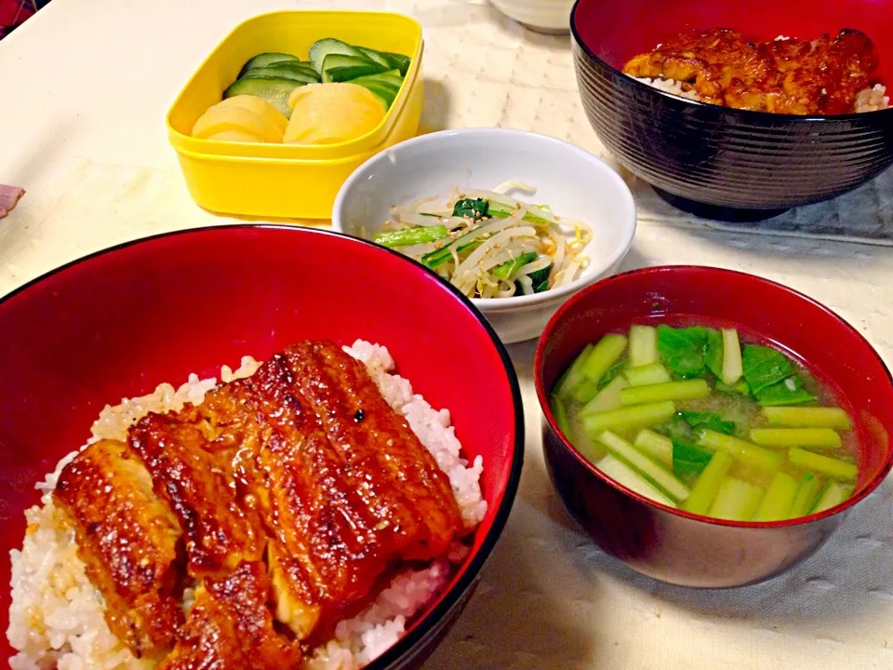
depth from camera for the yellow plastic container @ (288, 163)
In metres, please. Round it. 0.44 metres.
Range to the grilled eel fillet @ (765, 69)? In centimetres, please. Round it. Depth: 45 centimetres.
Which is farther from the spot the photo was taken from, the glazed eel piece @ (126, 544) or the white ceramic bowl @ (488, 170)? The white ceramic bowl is farther.
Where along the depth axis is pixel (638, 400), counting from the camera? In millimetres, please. Its depth is about 346 millimetres.
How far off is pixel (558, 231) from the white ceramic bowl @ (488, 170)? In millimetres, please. My estimate is 44 millimetres.
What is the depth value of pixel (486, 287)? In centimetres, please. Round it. 41 centimetres from the camera.
